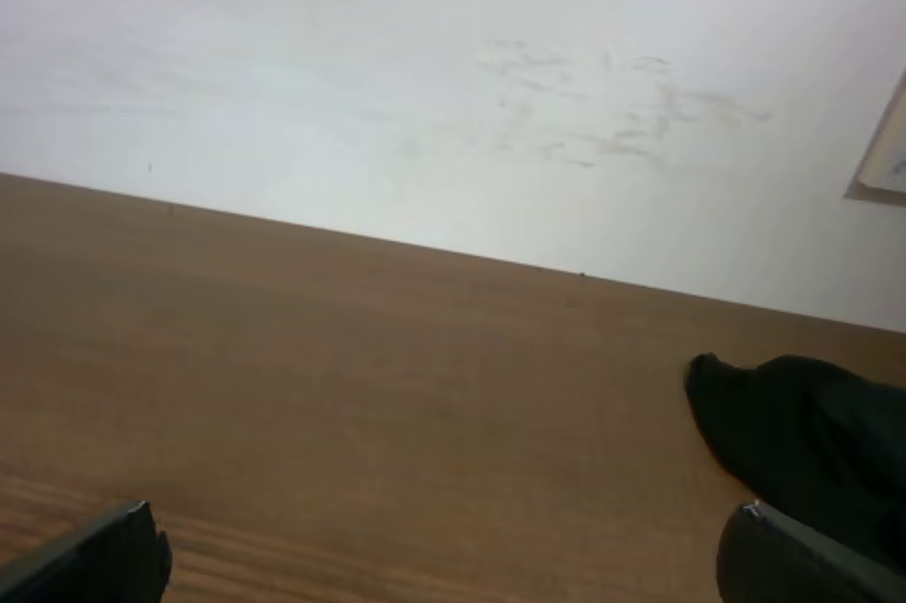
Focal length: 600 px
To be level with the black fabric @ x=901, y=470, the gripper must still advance 236 mm.
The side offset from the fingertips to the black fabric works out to 293 mm right.
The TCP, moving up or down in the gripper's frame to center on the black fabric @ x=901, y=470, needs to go 178 mm down.
